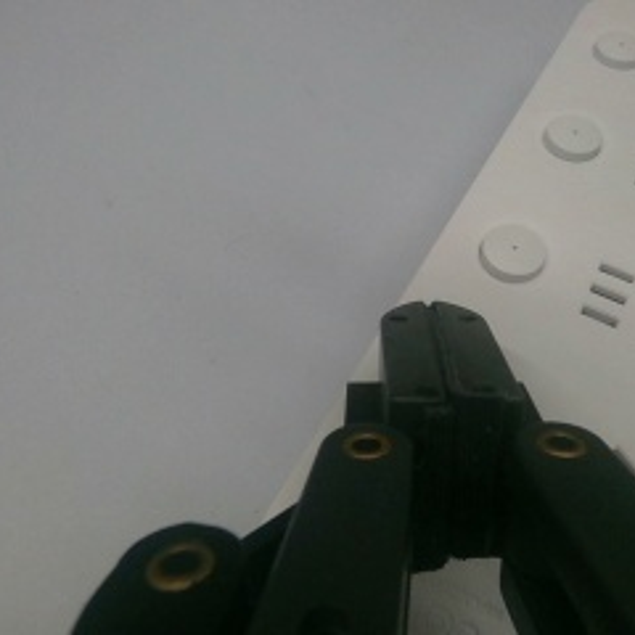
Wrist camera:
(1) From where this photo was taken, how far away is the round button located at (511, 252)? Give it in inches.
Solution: About 5.1 inches.
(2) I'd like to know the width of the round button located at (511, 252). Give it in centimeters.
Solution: Around 1.5 centimeters, I'd say.
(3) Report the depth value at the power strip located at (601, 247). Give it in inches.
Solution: The depth is 5.3 inches.
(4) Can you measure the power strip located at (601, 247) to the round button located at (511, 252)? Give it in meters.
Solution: I'd say 0.022 meters.
